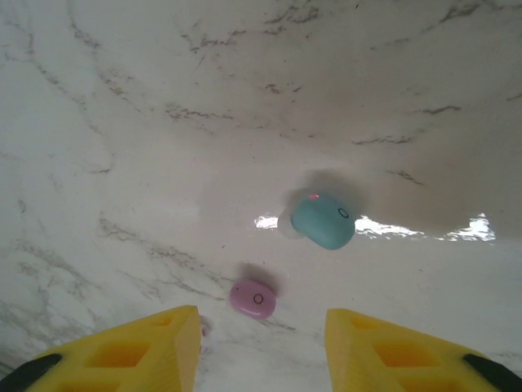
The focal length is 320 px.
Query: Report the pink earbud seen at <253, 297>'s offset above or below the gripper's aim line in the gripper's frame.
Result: 27 mm down
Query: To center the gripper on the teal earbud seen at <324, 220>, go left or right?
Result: right
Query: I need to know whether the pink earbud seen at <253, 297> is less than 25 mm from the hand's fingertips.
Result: no
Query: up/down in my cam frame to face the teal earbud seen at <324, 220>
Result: up
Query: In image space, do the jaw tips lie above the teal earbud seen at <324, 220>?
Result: no
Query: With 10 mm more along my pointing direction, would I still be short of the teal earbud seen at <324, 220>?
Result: yes
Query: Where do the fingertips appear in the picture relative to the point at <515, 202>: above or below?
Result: below
